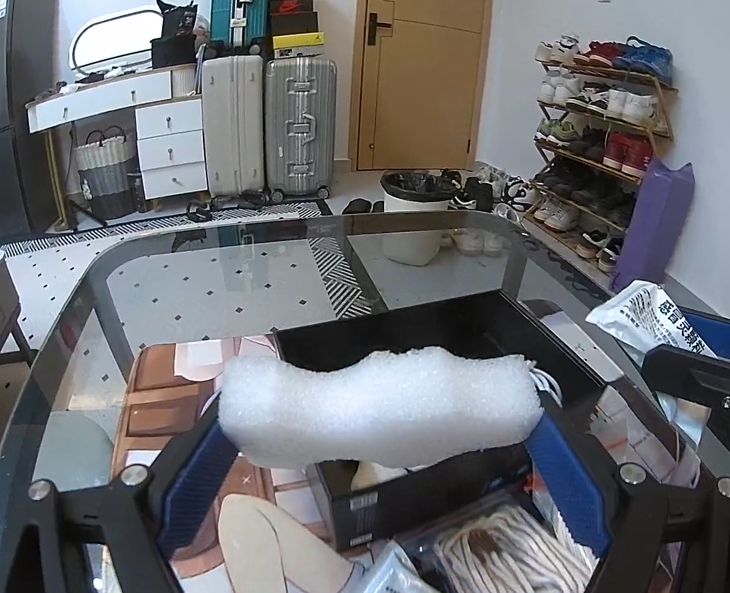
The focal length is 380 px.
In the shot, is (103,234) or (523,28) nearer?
(103,234)

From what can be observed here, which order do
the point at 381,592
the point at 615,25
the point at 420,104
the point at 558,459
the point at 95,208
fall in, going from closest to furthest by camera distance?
the point at 558,459
the point at 381,592
the point at 615,25
the point at 95,208
the point at 420,104

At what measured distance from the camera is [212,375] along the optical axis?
291mm

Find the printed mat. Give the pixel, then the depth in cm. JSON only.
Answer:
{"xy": [257, 546], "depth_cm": 17.7}

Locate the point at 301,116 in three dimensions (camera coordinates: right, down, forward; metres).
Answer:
(-0.312, -0.857, 1.659)

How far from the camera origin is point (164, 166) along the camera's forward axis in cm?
162.3

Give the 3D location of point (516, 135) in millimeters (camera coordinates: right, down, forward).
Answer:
(953, -1021, 2118)

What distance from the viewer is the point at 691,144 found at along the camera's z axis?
3.333 feet

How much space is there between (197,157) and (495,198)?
159.8 cm

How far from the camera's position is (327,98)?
5.402 feet

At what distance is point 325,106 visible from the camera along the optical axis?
166.9cm

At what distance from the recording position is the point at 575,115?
1528mm

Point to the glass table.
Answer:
[240, 274]

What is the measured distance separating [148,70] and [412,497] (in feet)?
6.489

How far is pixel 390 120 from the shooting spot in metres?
2.293

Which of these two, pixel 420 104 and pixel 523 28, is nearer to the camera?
pixel 523 28

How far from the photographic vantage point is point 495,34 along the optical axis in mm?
2012

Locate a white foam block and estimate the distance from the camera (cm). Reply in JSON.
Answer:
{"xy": [378, 410], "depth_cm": 9.6}

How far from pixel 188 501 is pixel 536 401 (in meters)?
0.095

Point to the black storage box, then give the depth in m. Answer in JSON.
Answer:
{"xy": [436, 323], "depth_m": 0.269}

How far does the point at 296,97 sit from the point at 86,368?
1659 mm
